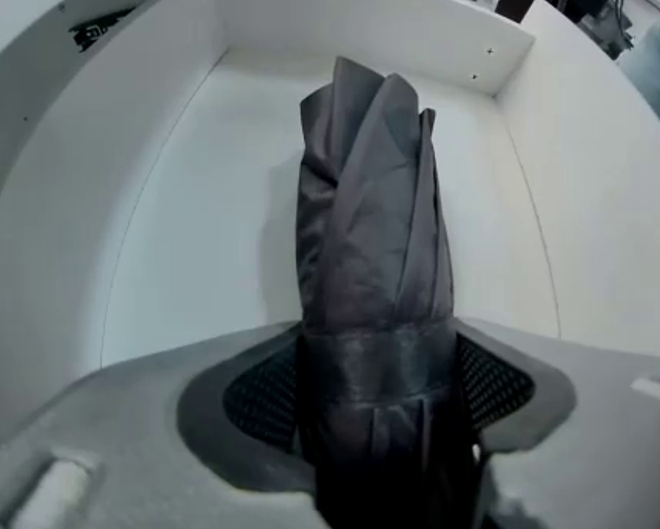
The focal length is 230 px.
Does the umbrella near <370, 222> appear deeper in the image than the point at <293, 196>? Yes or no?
no
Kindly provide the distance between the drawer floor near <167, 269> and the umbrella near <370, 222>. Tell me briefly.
11.2 centimetres or so.
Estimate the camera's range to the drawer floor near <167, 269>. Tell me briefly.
Maybe 12.1 centimetres.
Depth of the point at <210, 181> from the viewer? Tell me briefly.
Roughly 13.1 centimetres.
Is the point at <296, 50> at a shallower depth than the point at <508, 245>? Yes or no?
no
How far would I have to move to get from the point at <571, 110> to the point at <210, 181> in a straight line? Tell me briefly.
24.5 centimetres
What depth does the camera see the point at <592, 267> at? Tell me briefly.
Close to 8.6 centimetres.
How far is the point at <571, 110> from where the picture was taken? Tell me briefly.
Roughly 8.0 centimetres.
